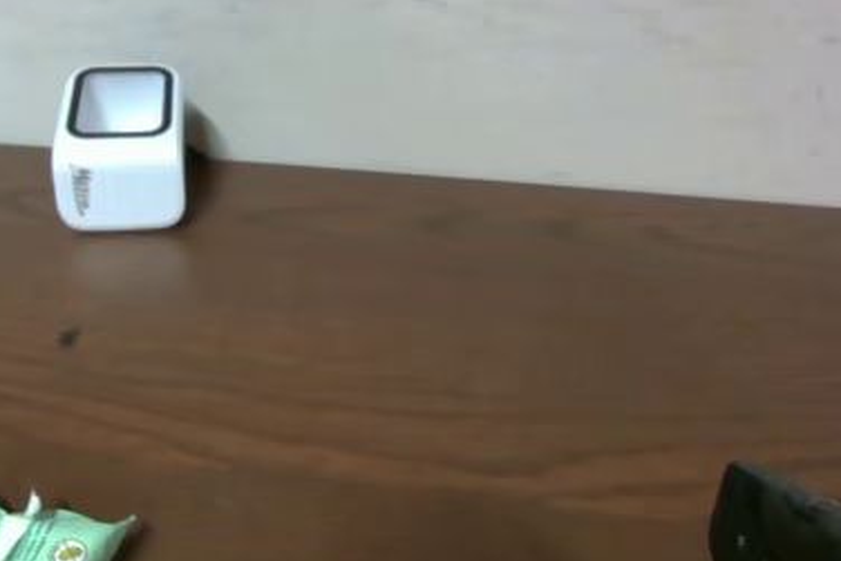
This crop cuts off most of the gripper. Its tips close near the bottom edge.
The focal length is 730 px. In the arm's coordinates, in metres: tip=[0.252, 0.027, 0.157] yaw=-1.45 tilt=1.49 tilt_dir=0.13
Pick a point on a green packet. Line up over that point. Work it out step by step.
Green packet: pixel (50, 553)
Spot straight below the gripper: below the picture
Error right in the picture ≈ -0.100 m
Error up in the picture ≈ 0.107 m
Picture right, in the arm's axes = (cos(yaw), sin(yaw)) = (cos(-1.45), sin(-1.45)) = (0.121, -0.993)
Picture up, in the arm's axes = (-sin(yaw), cos(yaw)) = (0.993, 0.121)
Move = error right * picture right + error up * picture up = -0.100 * (0.121, -0.993) + 0.107 * (0.993, 0.121) = (0.094, 0.112) m
New position = tip + move = (0.252, 0.027) + (0.094, 0.112) = (0.346, 0.139) m
Length of the move = sqrt(0.094^2 + 0.112^2) = 0.146 m
Lined up to begin with (within 0.02 m)? 0.146 >= 0.02, so no
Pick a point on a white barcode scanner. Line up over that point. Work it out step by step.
White barcode scanner: pixel (119, 141)
Spot straight below the gripper: below the picture
Error right in the picture ≈ -0.149 m
Error up in the picture ≈ 0.403 m
Picture right, in the arm's axes = (cos(yaw), sin(yaw)) = (cos(-1.45), sin(-1.45)) = (0.121, -0.993)
Picture up, in the arm's axes = (-sin(yaw), cos(yaw)) = (0.993, 0.121)
Move = error right * picture right + error up * picture up = -0.149 * (0.121, -0.993) + 0.403 * (0.993, 0.121) = (0.382, 0.197) m
New position = tip + move = (0.252, 0.027) + (0.382, 0.197) = (0.634, 0.224) m
Length of the move = sqrt(0.382^2 + 0.197^2) = 0.430 m
Lined up to begin with (within 0.02 m)? 0.430 >= 0.02, so no
